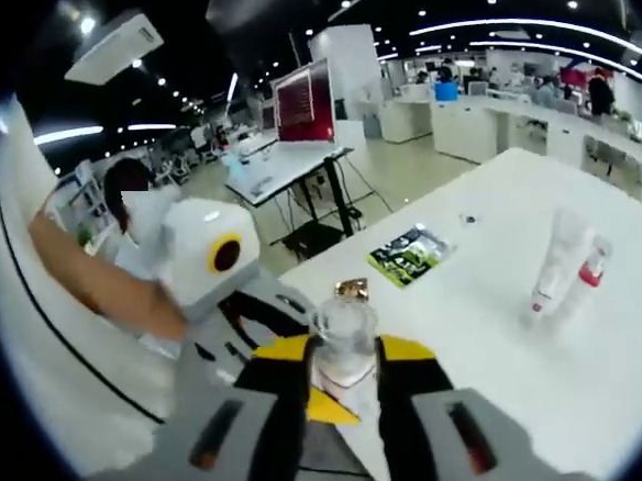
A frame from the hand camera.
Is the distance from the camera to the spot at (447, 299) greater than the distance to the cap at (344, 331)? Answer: Yes.
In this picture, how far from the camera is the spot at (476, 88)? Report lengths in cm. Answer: 296.6
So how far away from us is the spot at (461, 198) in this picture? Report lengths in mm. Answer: 542
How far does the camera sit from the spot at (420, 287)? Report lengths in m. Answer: 0.374
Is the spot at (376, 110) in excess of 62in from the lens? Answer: Yes.
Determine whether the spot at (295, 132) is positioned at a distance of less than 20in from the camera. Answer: No.
